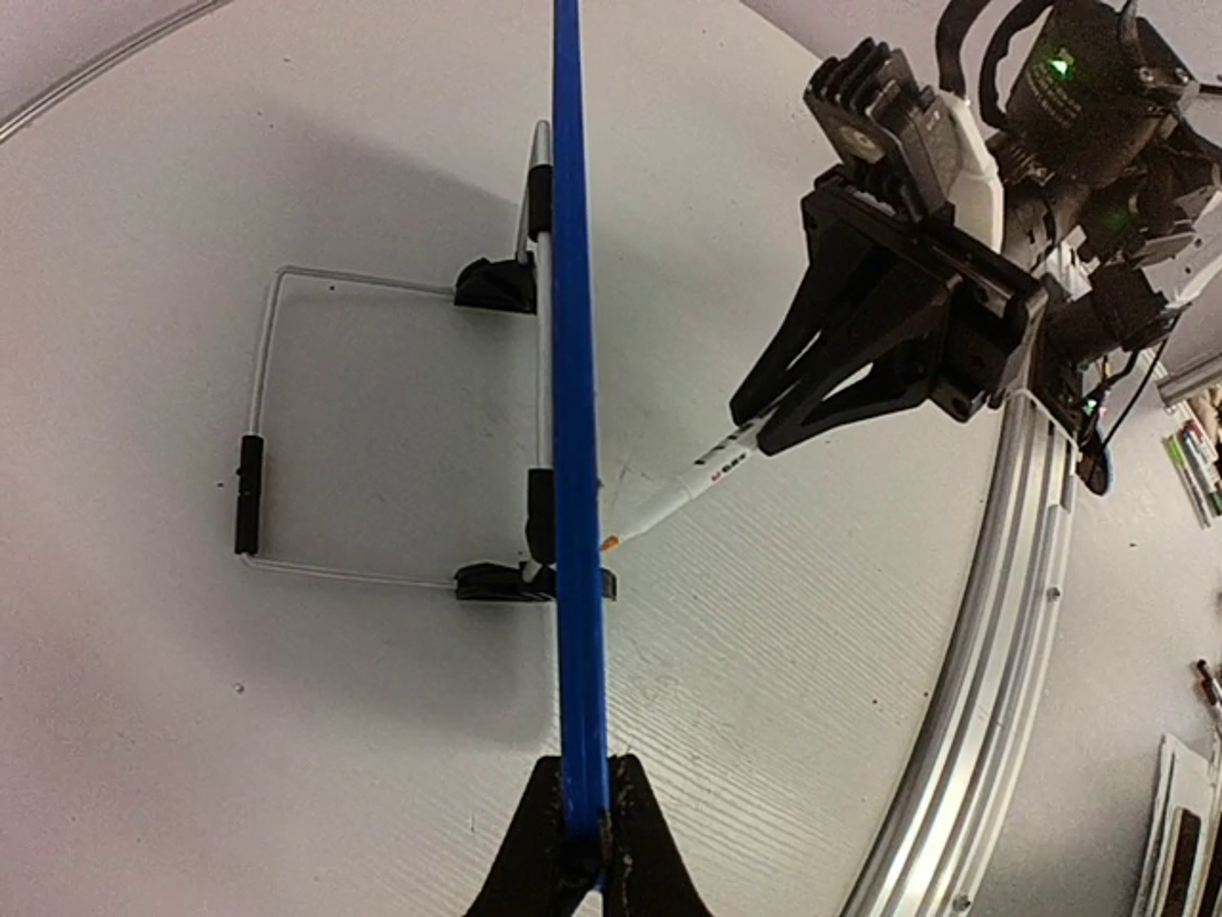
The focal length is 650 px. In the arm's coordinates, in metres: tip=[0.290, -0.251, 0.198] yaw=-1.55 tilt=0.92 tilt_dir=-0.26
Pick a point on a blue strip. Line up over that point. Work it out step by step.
Blue strip: pixel (575, 440)
Spot straight below the gripper: (446, 738)
Gap right in the image ≈ -0.012 m (measured in the arm's xy plane; from this camera angle, the point appears right of the landing spot)
Gap up in the image ≈ 0.046 m
Image right, in the arm's axes = (cos(yaw), sin(yaw)) = (cos(-1.55), sin(-1.55)) = (0.021, -1.000)
Image up, in the arm's axes = (-sin(yaw), cos(yaw)) = (1.000, 0.021)
Move = gap right × image right + gap up × image up = -0.012 × (0.021, -1.000) + 0.046 × (1.000, 0.021) = (0.046, 0.013) m
New position = tip + move = (0.290, -0.251) + (0.046, 0.013) = (0.336, -0.238) m
Distance to move = √(0.046² + 0.013²) = 0.048 m
Lined up before the move (within 0.02 m)? 0.048 ≥ 0.02, so no
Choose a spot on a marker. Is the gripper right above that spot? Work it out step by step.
Marker: pixel (728, 457)
Spot straight below the gripper: (446, 738)
Gap right in the image ≈ 0.076 m
Gap up in the image ≈ 0.097 m
Image right, in the arm's axes = (cos(yaw), sin(yaw)) = (cos(-1.55), sin(-1.55)) = (0.021, -1.000)
Image up, in the arm's axes = (-sin(yaw), cos(yaw)) = (1.000, 0.021)
Move = gap right × image right + gap up × image up = 0.076 × (0.021, -1.000) + 0.097 × (1.000, 0.021) = (0.099, -0.074) m
New position = tip + move = (0.290, -0.251) + (0.099, -0.074) = (0.389, -0.325) m
Distance to move = √(0.099² + (-0.074)²) = 0.124 m
Lined up (within 0.02 m)? 0.124 ≥ 0.02, so no
